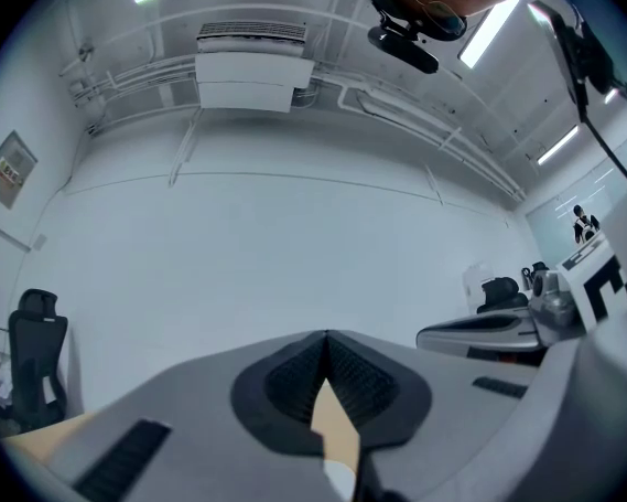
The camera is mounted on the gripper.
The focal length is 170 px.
Q1. I need to know which is nearer the camera, pixel (x=310, y=195) or pixel (x=202, y=305).
A1. pixel (x=202, y=305)

Q2. Give the 3D distance separating pixel (x=202, y=305) and pixel (x=392, y=174). Answer in centimetres.
A2. About 179.9 centimetres, straight-line.

Q3. how far away is pixel (x=197, y=124) from the camera in this shot
Answer in centimetres.
A3. It's roughly 111.8 centimetres from the lens.

Q4. Between pixel (x=392, y=174) and pixel (x=392, y=232), what's closest to the camera?
A4. Pixel (x=392, y=232) is closest.

Q5. Of pixel (x=331, y=219) and pixel (x=228, y=128), which one is farther from the camera?
A5. That's pixel (x=228, y=128).

